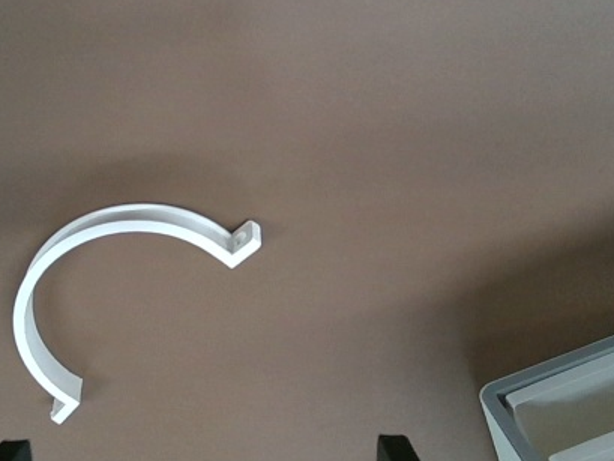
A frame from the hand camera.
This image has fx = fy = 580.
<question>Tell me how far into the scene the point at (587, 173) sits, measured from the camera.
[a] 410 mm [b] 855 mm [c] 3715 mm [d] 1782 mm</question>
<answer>a</answer>
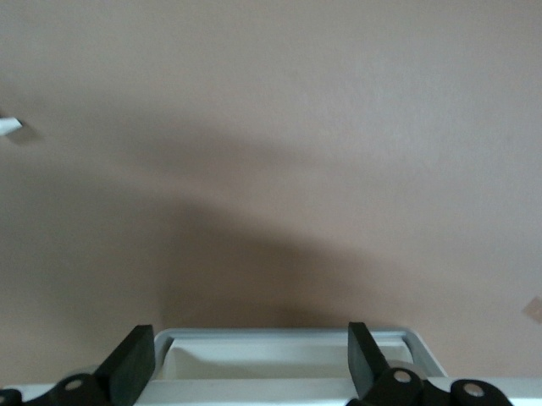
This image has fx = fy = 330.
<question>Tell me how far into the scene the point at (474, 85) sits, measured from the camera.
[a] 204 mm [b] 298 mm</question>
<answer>b</answer>
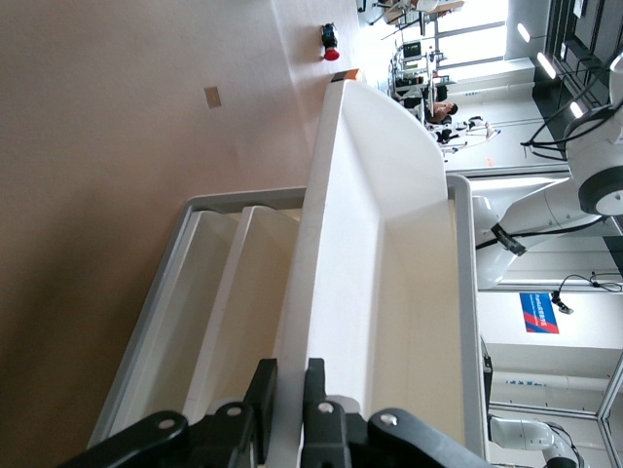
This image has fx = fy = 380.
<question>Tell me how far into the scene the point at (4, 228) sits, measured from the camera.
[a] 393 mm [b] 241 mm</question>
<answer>b</answer>
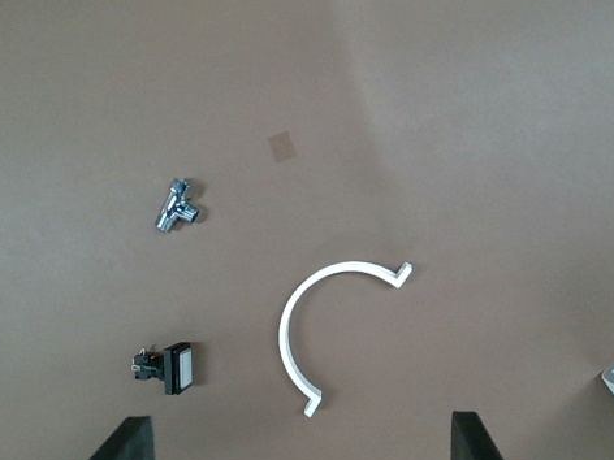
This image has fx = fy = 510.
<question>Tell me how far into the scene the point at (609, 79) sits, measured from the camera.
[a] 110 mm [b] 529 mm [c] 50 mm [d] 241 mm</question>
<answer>b</answer>
